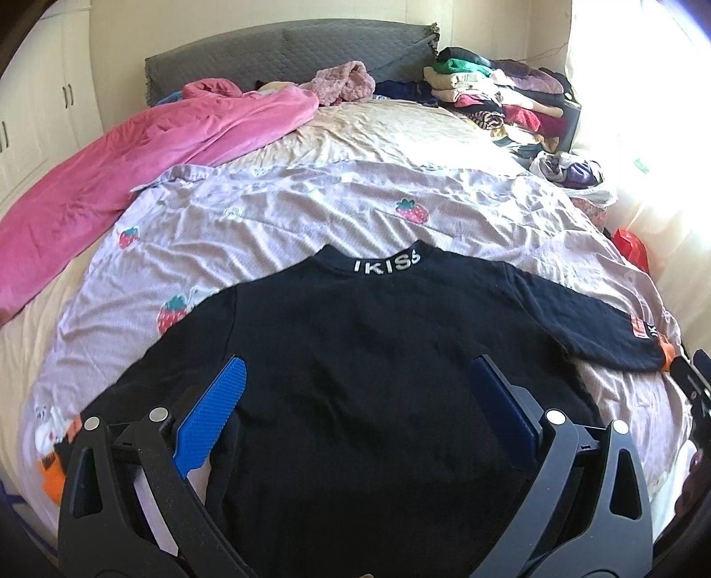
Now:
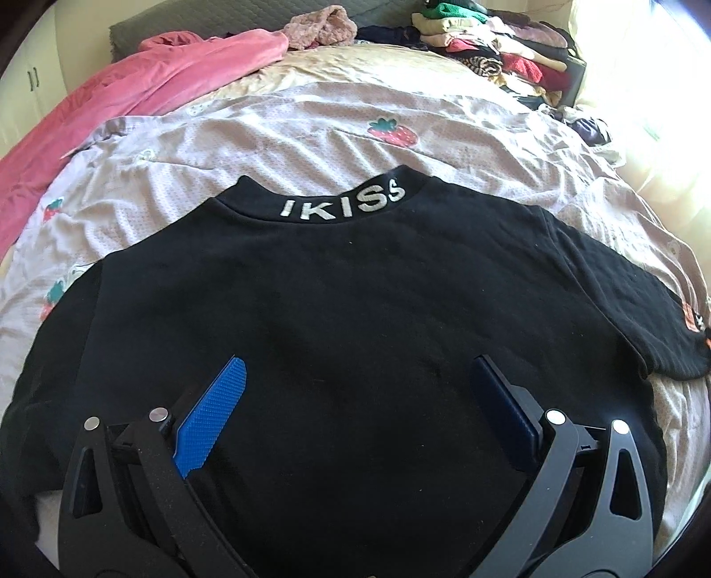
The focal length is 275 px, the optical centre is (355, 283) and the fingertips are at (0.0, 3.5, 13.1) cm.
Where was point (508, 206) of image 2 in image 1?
[481, 263]
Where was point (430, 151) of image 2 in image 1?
[436, 226]
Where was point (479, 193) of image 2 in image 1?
[463, 256]
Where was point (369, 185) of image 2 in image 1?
[401, 254]
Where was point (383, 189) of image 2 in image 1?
[408, 256]
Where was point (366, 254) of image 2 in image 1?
[400, 291]
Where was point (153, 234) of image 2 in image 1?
[271, 274]
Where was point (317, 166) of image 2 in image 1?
[367, 237]
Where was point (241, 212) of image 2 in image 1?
[332, 266]
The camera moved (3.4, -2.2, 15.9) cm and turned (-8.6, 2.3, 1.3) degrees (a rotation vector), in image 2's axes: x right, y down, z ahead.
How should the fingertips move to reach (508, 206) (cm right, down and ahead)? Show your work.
In image 1: (481, 263)
Lens distortion: too large to triangulate
Estimated depth ≈ 19.9 cm
Right of the camera ≈ 12.9 cm
Down from the camera ≈ -6.5 cm
From the fingertips = (right, down, depth) - fingertips = (12.9, -6.5, 19.9) - (0.0, 3.5, 13.1) = (12.9, -10.0, 6.8) cm
Between the fingers? no
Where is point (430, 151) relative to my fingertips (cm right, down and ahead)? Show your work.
In image 1: (436, 226)
Lens distortion: too large to triangulate
Estimated depth ≈ 25.4 cm
Right of the camera ≈ 7.9 cm
Down from the camera ≈ -13.7 cm
From the fingertips = (right, down, depth) - fingertips = (7.9, -13.7, 25.4) - (0.0, 3.5, 13.1) = (7.9, -17.2, 12.3) cm
Between the fingers? no
